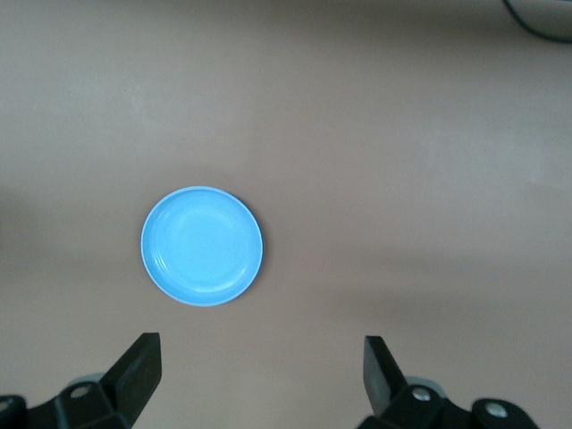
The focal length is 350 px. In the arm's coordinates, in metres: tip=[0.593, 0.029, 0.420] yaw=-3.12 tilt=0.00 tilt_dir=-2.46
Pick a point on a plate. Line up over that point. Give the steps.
Plate: pixel (201, 237)
Going straight down, the gripper lands at: (278, 223)
Error right in the image ≈ -0.129 m
Error up in the image ≈ -0.021 m
Image right, in the arm's axes = (cos(yaw), sin(yaw)) = (cos(-3.12), sin(-3.12)) = (-1.000, -0.022)
Image up, in the arm's axes = (-sin(yaw), cos(yaw)) = (0.022, -1.000)
Move = error right * image right + error up * image up = -0.129 * (-1.000, -0.022) + (-0.021) * (0.022, -1.000) = (0.129, 0.024) m
Target = tip + move = (0.593, 0.029) + (0.129, 0.024) = (0.722, 0.053) m
Distance to move = sqrt(0.129^2 + 0.024^2) = 0.131 m
Lined up before moving (within 0.02 m)? 0.131 >= 0.02, so no
